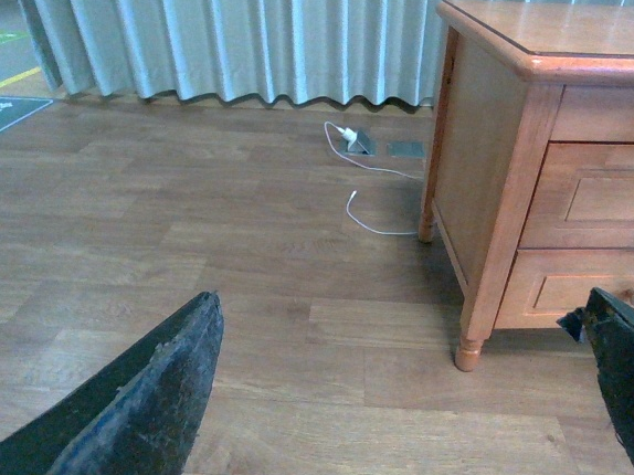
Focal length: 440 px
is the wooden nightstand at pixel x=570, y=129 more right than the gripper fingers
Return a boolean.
True
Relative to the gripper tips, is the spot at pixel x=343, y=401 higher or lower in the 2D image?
In the 2D image, the spot at pixel x=343, y=401 appears lower than the gripper tips.
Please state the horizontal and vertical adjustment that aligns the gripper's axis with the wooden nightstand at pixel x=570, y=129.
To center the wooden nightstand at pixel x=570, y=129 on the tool axis, the gripper moves 22.3 centimeters right and 8.2 centimeters down.
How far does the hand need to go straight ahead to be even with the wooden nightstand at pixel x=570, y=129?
Counting only the direction the gripper points, the wooden nightstand at pixel x=570, y=129 is ahead of the jaw tips by 37.5 centimeters.
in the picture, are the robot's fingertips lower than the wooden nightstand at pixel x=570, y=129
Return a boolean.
True.
